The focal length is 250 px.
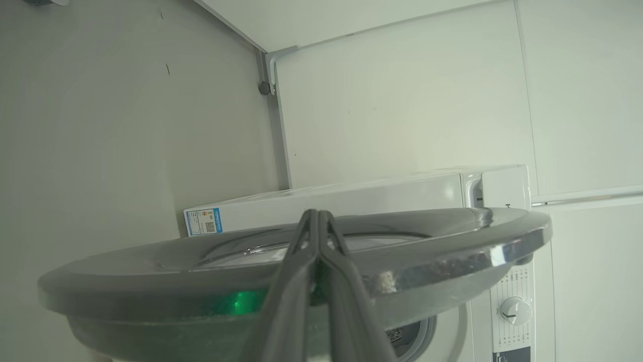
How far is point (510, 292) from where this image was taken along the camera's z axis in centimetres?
40.7

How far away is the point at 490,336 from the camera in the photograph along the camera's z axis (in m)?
0.429
